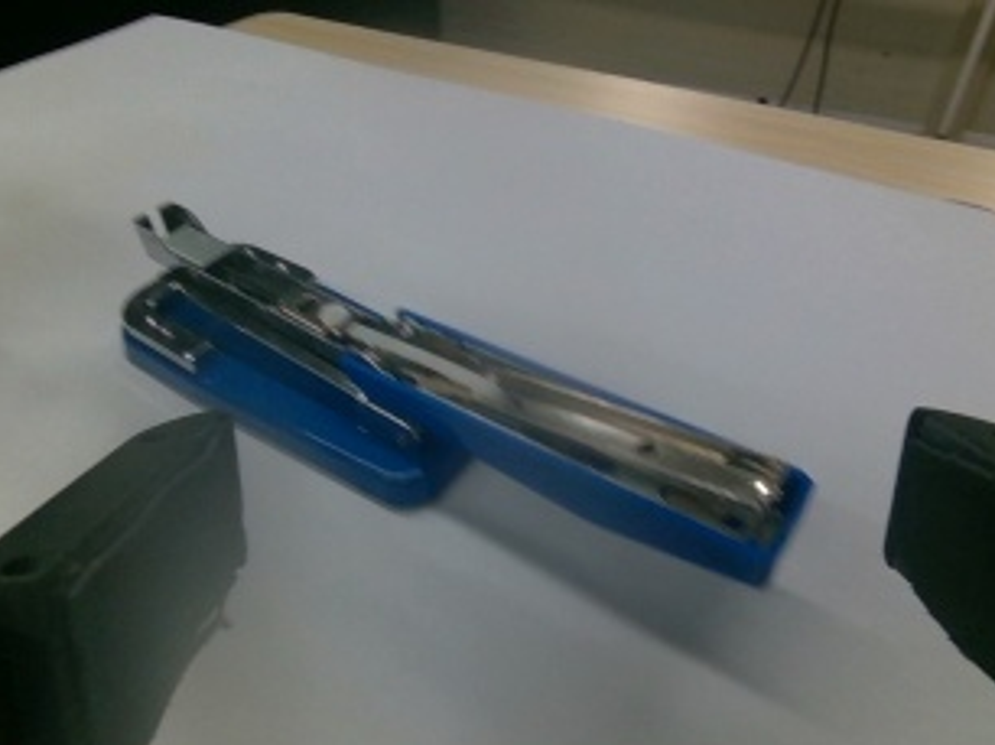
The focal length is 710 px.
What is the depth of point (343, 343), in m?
0.19
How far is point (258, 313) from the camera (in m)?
0.21
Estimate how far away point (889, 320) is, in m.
0.23
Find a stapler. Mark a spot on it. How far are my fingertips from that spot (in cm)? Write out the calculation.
Where the fingertips would meet: at (555, 430), depth ≈ 11.2 cm
Stapler: at (447, 405), depth ≈ 16.8 cm
Forward = object depth - fingertip depth = 16.8 - 11.2 = 5.6 cm
Right of the fingertips ≈ -2.1 cm
Down from the fingertips ≈ -0.3 cm
Distance = √(forward² + right² + down²) = √(5.6² + (-2.1)² + (-0.3)²) = 6.0 cm
